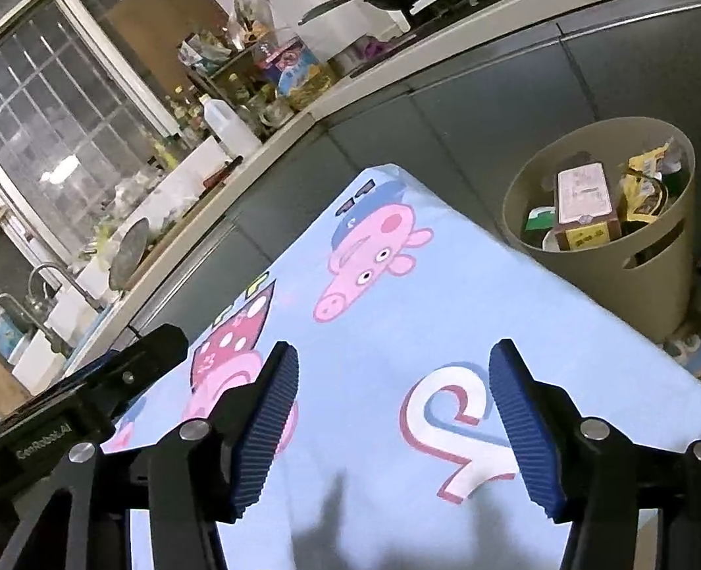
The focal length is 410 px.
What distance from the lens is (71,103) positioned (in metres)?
1.36

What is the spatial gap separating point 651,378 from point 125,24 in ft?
6.51

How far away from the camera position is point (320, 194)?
1129 millimetres

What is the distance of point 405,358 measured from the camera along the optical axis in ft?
1.08

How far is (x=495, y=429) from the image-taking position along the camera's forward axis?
0.767ft

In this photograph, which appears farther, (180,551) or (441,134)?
(441,134)

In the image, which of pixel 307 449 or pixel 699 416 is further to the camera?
pixel 307 449

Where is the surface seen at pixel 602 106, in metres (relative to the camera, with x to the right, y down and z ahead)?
(0.378, -0.265, 0.482)

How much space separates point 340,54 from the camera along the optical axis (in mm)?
1222

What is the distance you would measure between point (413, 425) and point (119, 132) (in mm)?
1765

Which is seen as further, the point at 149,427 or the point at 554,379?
the point at 149,427

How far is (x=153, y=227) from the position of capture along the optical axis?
1.28 meters

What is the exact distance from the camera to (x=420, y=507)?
232mm

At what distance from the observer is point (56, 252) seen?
1.35 metres

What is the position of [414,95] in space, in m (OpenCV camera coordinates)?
(0.127, -0.389, 0.765)

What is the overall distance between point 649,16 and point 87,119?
193.4 centimetres

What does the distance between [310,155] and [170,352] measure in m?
1.01

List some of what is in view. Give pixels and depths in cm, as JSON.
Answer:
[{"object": "bin", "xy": [645, 275], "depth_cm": 29.2}]
